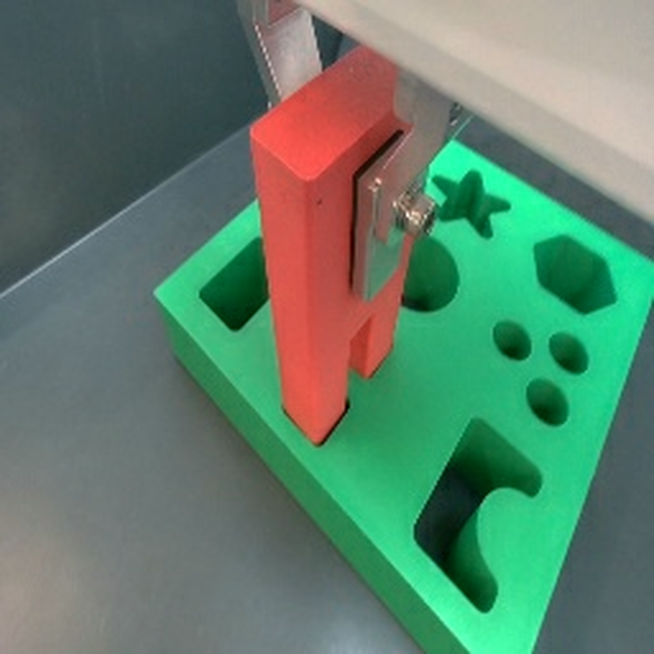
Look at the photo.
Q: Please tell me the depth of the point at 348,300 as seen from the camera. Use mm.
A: approximately 152 millimeters
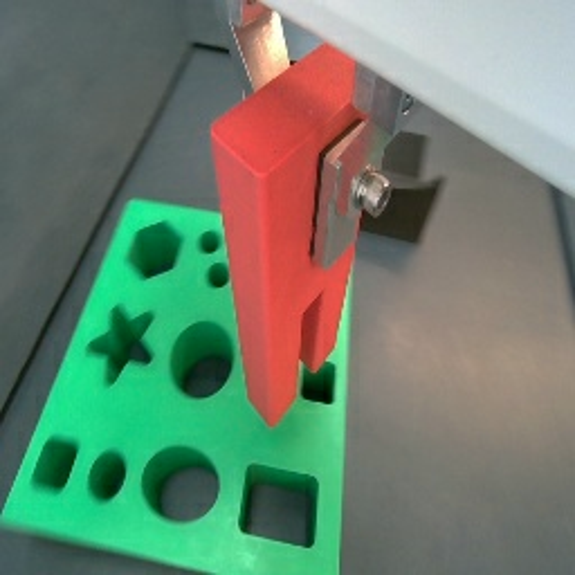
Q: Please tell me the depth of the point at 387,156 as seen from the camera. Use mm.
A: approximately 431 millimeters
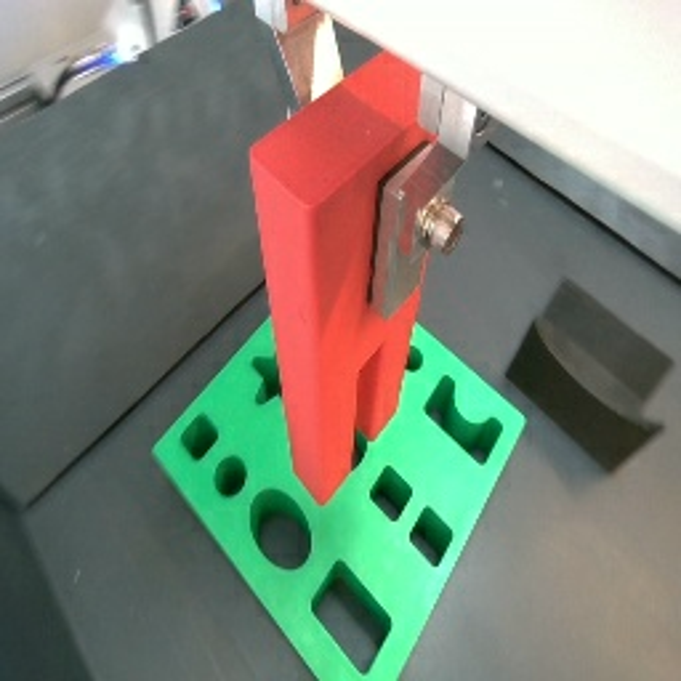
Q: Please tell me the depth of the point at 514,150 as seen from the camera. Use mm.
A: approximately 581 millimeters
